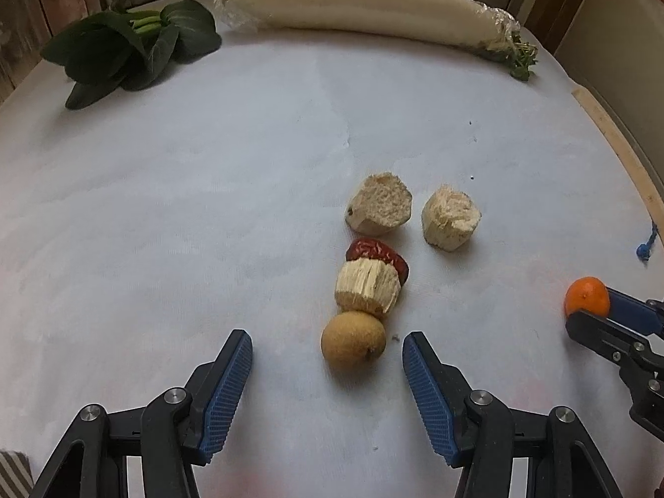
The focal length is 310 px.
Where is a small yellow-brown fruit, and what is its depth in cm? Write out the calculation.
Pixel: (354, 341)
Edge pixels: (324, 358), (379, 321)
Size in pixels = √((379 - 324)² + (358 - 321)²) = 66 px
True size ≈ 2.5 cm
Distance from the camera = focal length · true size / size in pixels = 310 · 2.5 / 66 = 11.7 cm
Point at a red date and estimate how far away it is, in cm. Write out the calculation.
Pixel: (376, 254)
Edge pixels: (350, 245), (409, 271)
Size in pixels = √((409 - 350)² + (271 - 245)²) = 64 px
True size ≈ 2.8 cm
Distance from the camera = focal length · true size / size in pixels = 310 · 2.8 / 64 = 13.6 cm
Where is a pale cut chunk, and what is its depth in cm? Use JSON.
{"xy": [369, 289], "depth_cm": 11.3}
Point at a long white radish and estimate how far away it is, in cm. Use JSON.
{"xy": [360, 10], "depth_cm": 20.5}
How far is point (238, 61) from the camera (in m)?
0.203
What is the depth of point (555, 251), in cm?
15.9
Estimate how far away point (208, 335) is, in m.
0.124
